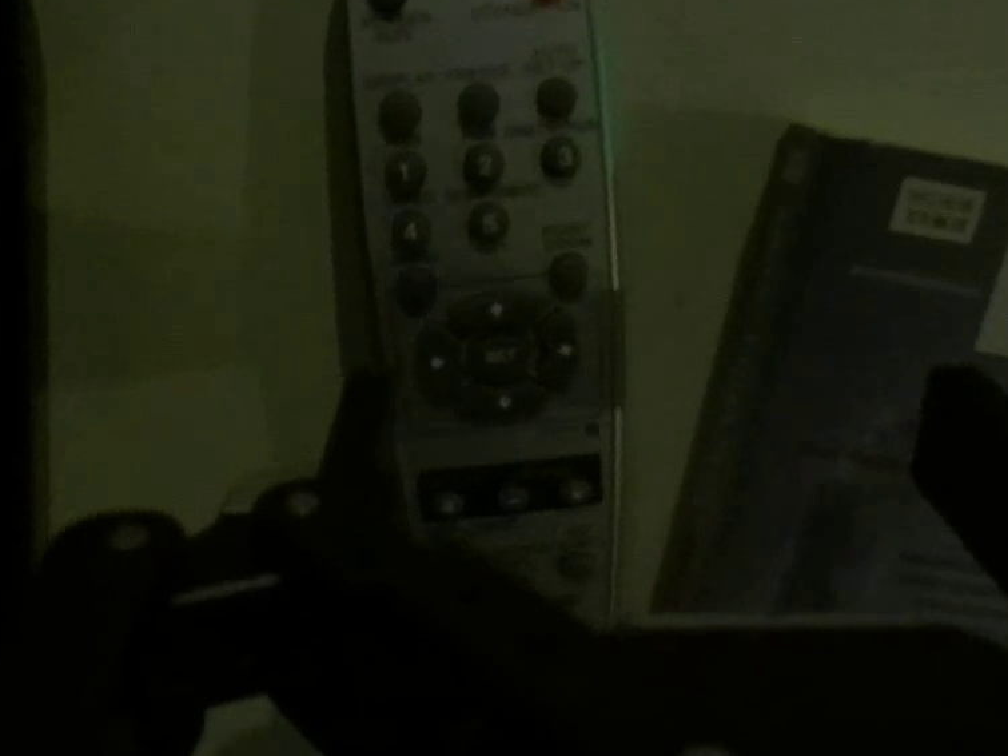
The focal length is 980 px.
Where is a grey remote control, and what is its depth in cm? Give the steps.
Position in the image: (493, 262)
Edges: (370, 275), (617, 250)
Span in the image = √((617 − 370)² + (275 − 250)²) = 248 px
Physical span ≈ 4.3 cm
Distance from the camera = focal length × physical span ÷ span in the image = 980 × 4.3 ÷ 248 = 17.0 cm
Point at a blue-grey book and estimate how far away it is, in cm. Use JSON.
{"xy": [899, 319], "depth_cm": 16.9}
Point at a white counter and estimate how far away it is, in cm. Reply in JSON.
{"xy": [191, 201], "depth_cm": 17.4}
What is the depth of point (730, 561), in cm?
18.1
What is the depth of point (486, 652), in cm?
8.3
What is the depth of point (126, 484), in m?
0.187
